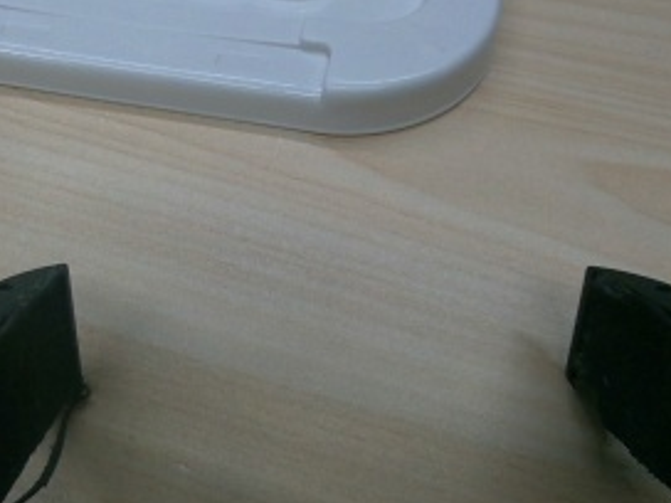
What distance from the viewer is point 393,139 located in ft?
0.417

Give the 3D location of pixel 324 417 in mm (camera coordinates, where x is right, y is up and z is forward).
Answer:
(-2, -30, 96)

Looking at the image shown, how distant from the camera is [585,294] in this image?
0.086m

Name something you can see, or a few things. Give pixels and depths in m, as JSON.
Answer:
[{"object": "white lid", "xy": [247, 55], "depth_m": 0.122}]

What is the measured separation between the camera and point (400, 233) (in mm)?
115

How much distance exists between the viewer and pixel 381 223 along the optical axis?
0.116 meters

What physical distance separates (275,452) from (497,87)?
0.101m

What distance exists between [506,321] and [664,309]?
0.036 meters

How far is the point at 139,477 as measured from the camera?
0.088 metres

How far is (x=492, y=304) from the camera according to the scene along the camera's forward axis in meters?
0.110

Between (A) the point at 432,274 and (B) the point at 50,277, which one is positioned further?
(A) the point at 432,274

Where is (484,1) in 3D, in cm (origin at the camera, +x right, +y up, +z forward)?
(3.6, 6.1, 13.4)

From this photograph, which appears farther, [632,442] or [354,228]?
[354,228]

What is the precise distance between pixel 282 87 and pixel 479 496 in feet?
0.293

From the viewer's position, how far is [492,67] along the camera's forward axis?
0.462ft

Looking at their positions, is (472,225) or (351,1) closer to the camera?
(472,225)

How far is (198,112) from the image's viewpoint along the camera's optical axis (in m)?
0.125

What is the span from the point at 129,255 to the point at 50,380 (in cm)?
4.0
